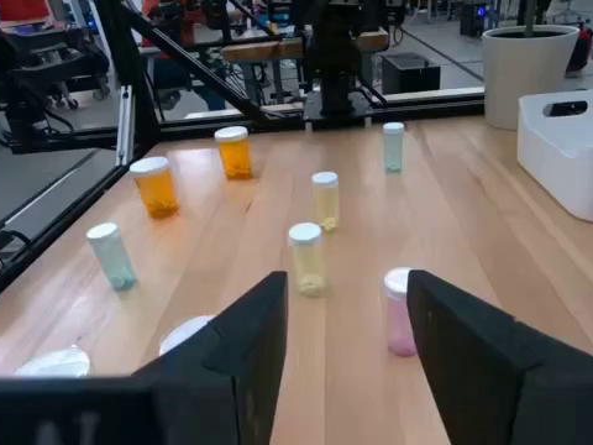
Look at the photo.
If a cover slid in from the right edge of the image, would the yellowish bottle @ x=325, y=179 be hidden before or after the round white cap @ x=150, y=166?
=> Before.
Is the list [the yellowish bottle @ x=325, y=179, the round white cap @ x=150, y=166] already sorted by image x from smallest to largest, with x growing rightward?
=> No.
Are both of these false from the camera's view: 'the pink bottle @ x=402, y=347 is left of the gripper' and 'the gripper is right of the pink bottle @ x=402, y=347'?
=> Yes.
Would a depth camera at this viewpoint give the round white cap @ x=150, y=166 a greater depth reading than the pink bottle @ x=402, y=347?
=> Yes.
